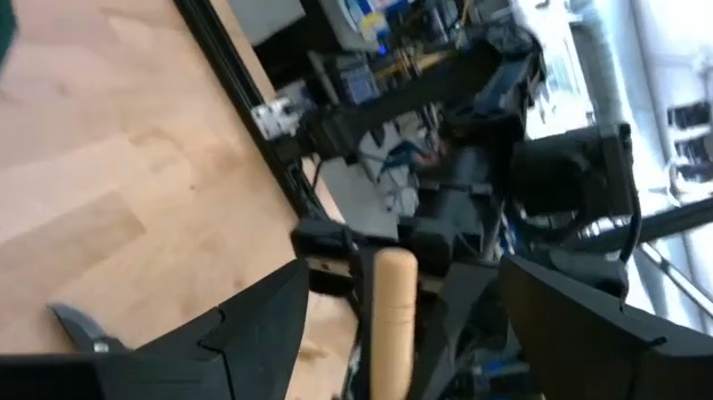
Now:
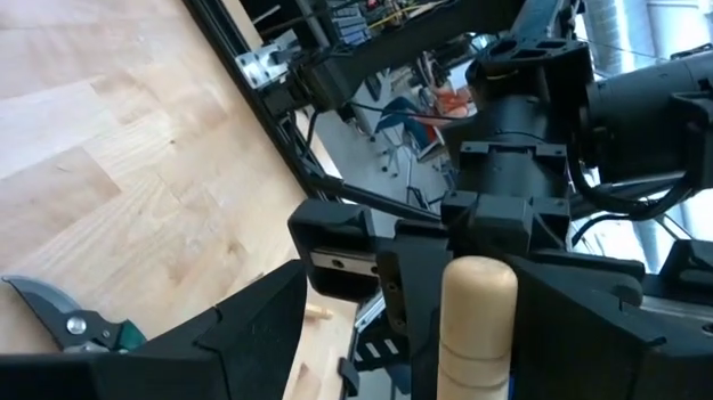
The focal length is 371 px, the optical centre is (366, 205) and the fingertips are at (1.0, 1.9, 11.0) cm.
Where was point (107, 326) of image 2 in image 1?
[125, 350]
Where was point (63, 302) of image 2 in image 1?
[91, 327]
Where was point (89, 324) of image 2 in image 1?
[111, 347]
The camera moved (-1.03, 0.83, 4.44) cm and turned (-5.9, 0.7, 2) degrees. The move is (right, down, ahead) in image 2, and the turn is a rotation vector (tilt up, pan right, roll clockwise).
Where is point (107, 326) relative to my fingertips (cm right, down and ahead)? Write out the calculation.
In image 1: (125, 350)
Lens distortion: small
With the camera's turn undone = (125, 350) rotated by (5.9, -0.7, -2) degrees = (132, 317)
Disparity in x = 132 - 107 = 25 px
Pixels from centre = 132 - 366 = -234 px
Depth = (focal length × move right - pixels from centre × move ahead) / disparity = (371 × (-1.03) - (-234) × 4.44) / 25 = (-382.13 - (-1038.96)) / 25 = 656.83 / 25 = 26.3 cm
Right of the camera ≈ -18.6 cm
Down from the camera ≈ 8.7 cm
Offset = (right, down, depth) - fingertips = (-18.6, 8.7, 26.3) - (1.0, 1.9, 11.0) = (-19.6, 6.8, 15.3) cm
Between the fingers? no
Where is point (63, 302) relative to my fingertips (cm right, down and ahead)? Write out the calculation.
In image 1: (91, 327)
Lens distortion: small
With the camera's turn undone = (91, 327) rotated by (5.9, -0.7, -2) degrees = (96, 296)
Disparity in x = 96 - 63 = 33 px
Pixels from centre = 96 - 366 = -270 px
Depth = (focal length × move right - pixels from centre × move ahead) / disparity = (371 × (-1.03) - (-270) × 4.44) / 33 = (-382.13 - (-1198.8)) / 33 = 816.67 / 33 = 24.7 cm
Right of the camera ≈ -20.5 cm
Down from the camera ≈ 6.6 cm
Offset = (right, down, depth) - fingertips = (-20.5, 6.6, 24.7) - (1.0, 1.9, 11.0) = (-21.5, 4.7, 13.7) cm
Between the fingers? no
